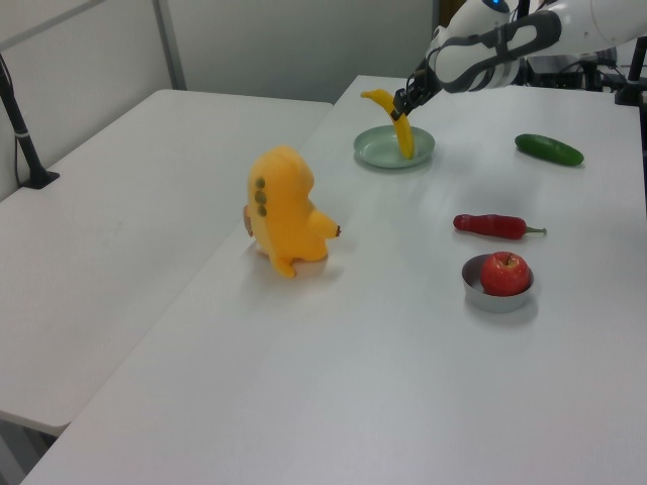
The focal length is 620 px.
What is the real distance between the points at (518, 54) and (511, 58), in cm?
1.5
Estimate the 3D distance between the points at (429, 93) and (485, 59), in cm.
29.9
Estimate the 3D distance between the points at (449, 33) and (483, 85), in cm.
14.5
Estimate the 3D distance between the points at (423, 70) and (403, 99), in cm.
7.5
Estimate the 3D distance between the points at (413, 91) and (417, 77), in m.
0.031
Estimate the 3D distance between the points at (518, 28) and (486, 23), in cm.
15.2
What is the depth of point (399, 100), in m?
1.385
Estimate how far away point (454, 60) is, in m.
1.143
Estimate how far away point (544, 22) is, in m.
1.021
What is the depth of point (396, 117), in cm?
146.0
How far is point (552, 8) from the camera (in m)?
1.021
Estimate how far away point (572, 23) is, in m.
1.006
